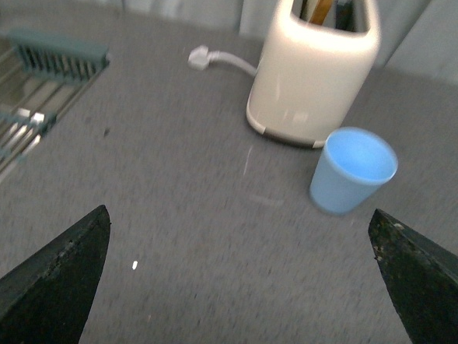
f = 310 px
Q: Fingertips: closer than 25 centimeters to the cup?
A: no
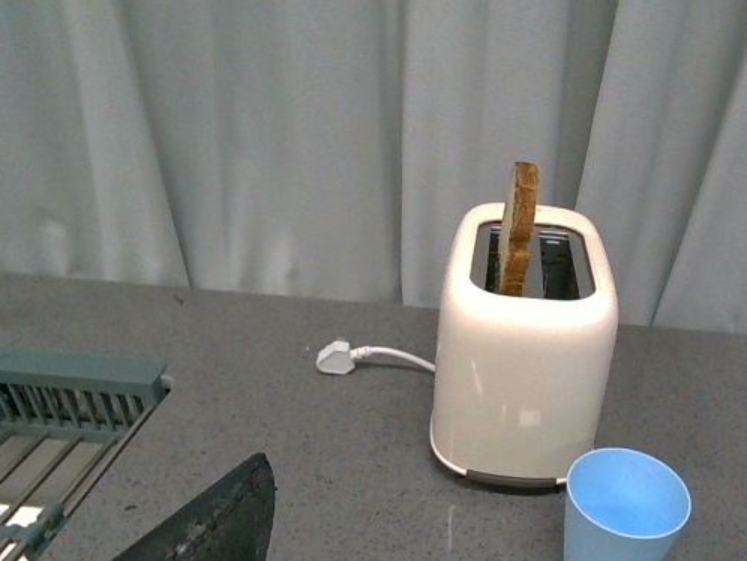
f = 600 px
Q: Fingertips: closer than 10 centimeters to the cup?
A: no
